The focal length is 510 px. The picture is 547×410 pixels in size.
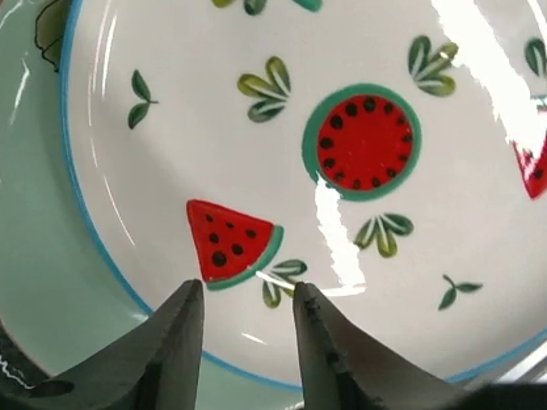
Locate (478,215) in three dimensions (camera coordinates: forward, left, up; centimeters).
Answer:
(19.6, -7.8, -0.4)

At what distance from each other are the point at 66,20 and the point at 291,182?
3.55 inches

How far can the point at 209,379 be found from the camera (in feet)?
0.65

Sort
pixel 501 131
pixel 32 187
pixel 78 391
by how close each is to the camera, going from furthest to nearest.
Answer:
1. pixel 501 131
2. pixel 32 187
3. pixel 78 391

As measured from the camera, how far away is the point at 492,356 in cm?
20.3

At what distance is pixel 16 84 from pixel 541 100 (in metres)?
0.17

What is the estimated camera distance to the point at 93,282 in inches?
6.93

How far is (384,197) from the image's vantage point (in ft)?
0.63

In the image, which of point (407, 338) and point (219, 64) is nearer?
point (219, 64)

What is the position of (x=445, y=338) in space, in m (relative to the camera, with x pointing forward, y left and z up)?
(0.204, -0.069, -0.054)

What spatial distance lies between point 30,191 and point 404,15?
0.441 feet

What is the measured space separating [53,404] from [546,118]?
0.603 ft

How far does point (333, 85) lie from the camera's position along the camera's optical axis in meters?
0.18

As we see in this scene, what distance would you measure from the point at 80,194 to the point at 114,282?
3.5cm

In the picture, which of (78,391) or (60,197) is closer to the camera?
(78,391)

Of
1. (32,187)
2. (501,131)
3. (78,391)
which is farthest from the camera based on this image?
(501,131)

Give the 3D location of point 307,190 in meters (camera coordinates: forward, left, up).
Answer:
(0.187, -0.012, 0.005)

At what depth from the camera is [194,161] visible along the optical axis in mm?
177

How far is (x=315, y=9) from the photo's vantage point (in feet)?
0.55

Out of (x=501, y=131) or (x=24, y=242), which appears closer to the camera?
(x=24, y=242)

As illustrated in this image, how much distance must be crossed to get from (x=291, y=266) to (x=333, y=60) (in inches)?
2.98

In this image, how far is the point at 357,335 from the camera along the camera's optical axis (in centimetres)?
9.9

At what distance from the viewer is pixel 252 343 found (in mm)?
197
